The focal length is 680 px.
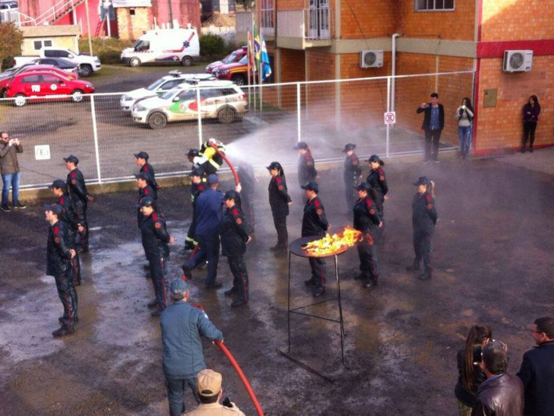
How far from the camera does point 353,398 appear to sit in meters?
7.43

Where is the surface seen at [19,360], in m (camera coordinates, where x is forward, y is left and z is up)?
(8.55, 3.24, -1.93)

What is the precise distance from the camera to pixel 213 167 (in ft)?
42.5

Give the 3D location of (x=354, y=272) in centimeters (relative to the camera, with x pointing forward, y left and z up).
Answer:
(1116, -128, -106)

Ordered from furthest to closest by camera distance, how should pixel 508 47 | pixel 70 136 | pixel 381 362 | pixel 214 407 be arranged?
pixel 70 136, pixel 508 47, pixel 381 362, pixel 214 407

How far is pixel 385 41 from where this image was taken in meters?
22.8

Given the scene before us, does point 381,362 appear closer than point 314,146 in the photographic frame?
Yes

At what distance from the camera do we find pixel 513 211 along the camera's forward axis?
14.0 metres

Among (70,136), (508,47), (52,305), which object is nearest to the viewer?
(52,305)

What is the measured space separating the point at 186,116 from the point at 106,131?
3006 mm

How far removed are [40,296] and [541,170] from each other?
41.3 ft

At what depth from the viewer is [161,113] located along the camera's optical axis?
24109 millimetres

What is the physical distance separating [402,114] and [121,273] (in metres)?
12.7

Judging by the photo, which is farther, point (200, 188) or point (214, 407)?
point (200, 188)

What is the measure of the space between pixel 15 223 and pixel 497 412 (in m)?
12.0

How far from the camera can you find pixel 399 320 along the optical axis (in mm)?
9273

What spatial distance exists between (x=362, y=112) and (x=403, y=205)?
715 centimetres

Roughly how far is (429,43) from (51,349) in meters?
15.6

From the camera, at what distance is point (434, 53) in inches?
802

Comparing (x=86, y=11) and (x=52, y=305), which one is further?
(x=86, y=11)

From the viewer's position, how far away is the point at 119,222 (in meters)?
14.4

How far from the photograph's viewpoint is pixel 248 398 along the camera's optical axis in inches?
300

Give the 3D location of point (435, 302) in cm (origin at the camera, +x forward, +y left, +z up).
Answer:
(982, -229, -136)
